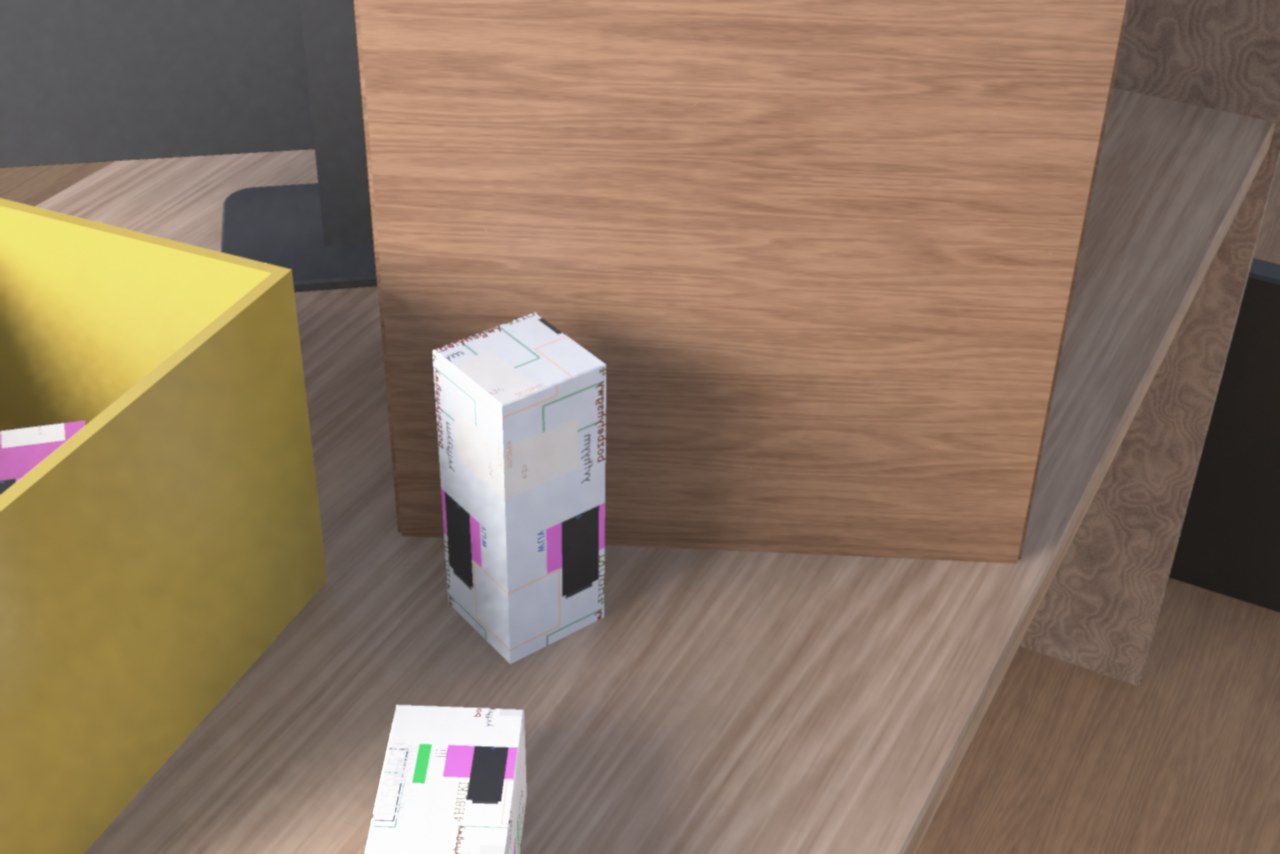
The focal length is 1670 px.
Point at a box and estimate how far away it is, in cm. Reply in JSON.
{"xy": [522, 483], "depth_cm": 90.4}
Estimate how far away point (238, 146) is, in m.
1.317
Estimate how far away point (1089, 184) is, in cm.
90.2
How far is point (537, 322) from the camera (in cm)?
93.3
